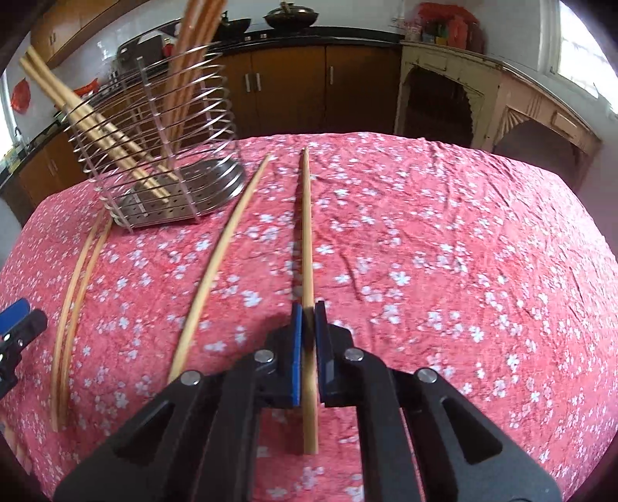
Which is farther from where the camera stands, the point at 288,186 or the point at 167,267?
the point at 288,186

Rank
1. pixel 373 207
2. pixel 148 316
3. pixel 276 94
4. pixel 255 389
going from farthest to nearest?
pixel 276 94 → pixel 373 207 → pixel 148 316 → pixel 255 389

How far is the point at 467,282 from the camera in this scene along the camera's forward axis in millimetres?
138

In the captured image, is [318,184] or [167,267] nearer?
[167,267]

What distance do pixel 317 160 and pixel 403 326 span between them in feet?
0.592

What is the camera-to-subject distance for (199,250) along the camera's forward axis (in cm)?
16.2

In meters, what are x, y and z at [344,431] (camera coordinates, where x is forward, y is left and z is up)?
(0.089, -0.017, -0.085)

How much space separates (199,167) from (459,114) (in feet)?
3.720

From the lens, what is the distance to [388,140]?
0.268 m

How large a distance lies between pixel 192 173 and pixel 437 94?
1.211 meters

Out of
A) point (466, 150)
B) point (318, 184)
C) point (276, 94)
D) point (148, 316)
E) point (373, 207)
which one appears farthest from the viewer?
point (276, 94)

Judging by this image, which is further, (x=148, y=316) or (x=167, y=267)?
(x=167, y=267)

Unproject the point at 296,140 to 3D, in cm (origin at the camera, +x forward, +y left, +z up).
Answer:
(26.4, 1.4, 13.4)

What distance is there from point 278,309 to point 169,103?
0.158m

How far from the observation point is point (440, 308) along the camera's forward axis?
128 millimetres

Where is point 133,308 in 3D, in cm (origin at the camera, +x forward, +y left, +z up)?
(12.9, 12.2, -3.9)

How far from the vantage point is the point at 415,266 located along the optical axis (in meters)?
0.149

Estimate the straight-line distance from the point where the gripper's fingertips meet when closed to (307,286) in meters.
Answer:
0.018

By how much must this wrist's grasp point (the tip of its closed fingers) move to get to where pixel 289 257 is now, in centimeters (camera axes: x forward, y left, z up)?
(2.6, 1.3, 3.3)

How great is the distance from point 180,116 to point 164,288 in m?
0.130

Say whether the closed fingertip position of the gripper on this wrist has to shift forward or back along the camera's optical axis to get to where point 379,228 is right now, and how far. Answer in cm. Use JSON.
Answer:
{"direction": "forward", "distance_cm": 4.1}

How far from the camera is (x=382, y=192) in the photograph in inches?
7.78

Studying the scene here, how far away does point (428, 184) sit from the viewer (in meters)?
0.208

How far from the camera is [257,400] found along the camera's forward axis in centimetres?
5.9

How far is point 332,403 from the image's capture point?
6.3cm

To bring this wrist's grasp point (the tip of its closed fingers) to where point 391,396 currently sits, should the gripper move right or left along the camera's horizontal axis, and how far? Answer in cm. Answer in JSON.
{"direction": "right", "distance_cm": 2.2}
